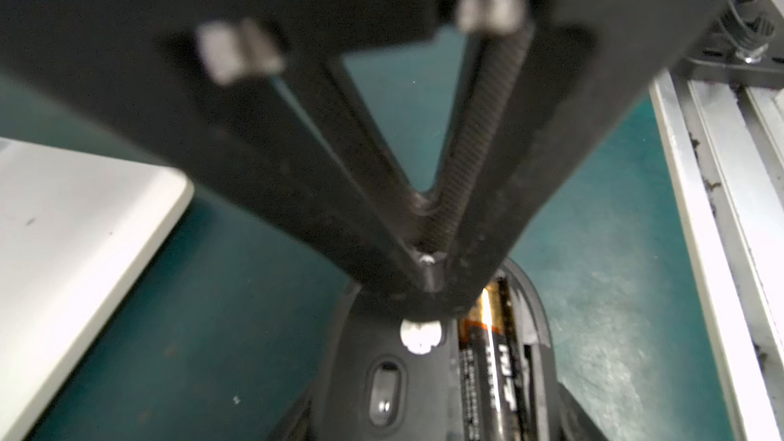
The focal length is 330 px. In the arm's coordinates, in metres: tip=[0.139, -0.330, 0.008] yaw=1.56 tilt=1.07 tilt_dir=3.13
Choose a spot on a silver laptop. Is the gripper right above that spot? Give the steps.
Silver laptop: pixel (77, 216)
Spot straight below the gripper: (436, 401)
Offset right in the image ~ -0.137 m
Offset up in the image ~ 0.058 m
Image right, in the arm's axes = (cos(yaw), sin(yaw)) = (cos(1.56), sin(1.56)) = (0.011, 1.000)
Image up, in the arm's axes = (-sin(yaw), cos(yaw)) = (-1.000, 0.011)
Move = offset right * image right + offset up * image up = -0.137 * (0.011, 1.000) + 0.058 * (-1.000, 0.011) = (-0.060, -0.136) m
Target = tip + move = (0.139, -0.330) + (-0.060, -0.136) = (0.079, -0.466) m
Length of the move = sqrt((-0.060)**2 + (-0.136)**2) = 0.149 m
Lined up (within 0.02 m)? 0.149 >= 0.02, so no
